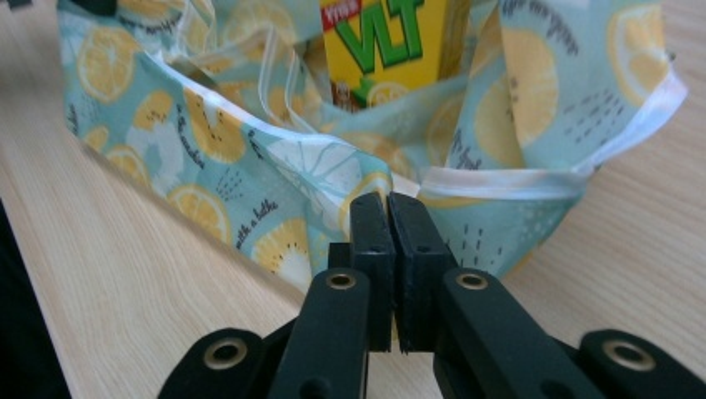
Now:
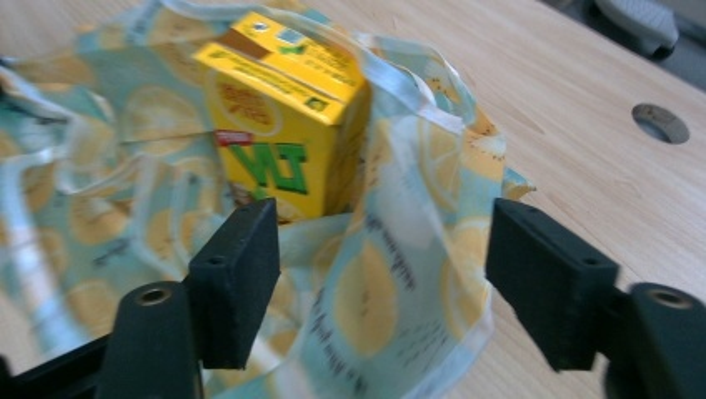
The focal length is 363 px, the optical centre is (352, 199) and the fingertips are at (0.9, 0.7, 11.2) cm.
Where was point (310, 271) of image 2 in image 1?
[425, 146]
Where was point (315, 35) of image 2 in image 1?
out of view
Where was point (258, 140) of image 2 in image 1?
[369, 2]
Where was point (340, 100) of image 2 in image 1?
out of view
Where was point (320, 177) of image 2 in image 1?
[440, 20]
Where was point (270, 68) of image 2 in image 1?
out of view
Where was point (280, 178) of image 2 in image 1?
[391, 49]
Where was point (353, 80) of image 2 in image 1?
out of view
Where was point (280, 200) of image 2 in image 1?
[387, 84]
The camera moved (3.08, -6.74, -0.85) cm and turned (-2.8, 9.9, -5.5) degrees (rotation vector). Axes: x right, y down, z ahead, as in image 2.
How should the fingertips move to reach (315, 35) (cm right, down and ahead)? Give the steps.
Same point in image 1: out of view, so can't triangulate
Depth ≈ 15.0 cm
Right of the camera = (x - centre x) × depth / focal length = (315 - 352) × 15.0 / 363 = -1.5 cm
Down from the camera = (y - centre y) × depth / focal length = (35 - 199) × 15.0 / 363 = -6.8 cm
From the fingertips = (right, down, depth) - fingertips = (-1.5, -6.8, 15.0) - (0.9, 0.7, 11.2) = (-2.4, -7.5, 3.8) cm
Between the fingers? no
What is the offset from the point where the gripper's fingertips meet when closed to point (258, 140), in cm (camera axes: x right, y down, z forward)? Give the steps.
Same point in image 1: (369, 2)
Lens distortion: small
Without the rotation = (369, 2) rotated by (2.8, -9.9, 5.5) degrees = (326, -23)
Shift in y = -23 - 140 = -163 px
Pixels from centre = -23 - 199 = -222 px
Depth = (focal length × move down - pixels from centre × move ahead) / shift = (363 × (-6.74) - (-222) × (-0.85)) / (-163) = (-2446.62 - 188.7) / (-163) = -2635.32 / (-163) = 16.2 cm
Right of the camera = (x - centre x) × depth / focal length = (258 - 352) × 16.2 / 363 = -4.2 cm
Down from the camera = (y - centre y) × depth / focal length = (140 - 199) × 16.2 / 363 = -2.6 cm
From the fingertips = (right, down, depth) - fingertips = (-4.2, -2.6, 16.2) - (0.9, 0.7, 11.2) = (-5.1, -3.3, 5.0) cm
Between the fingers? no
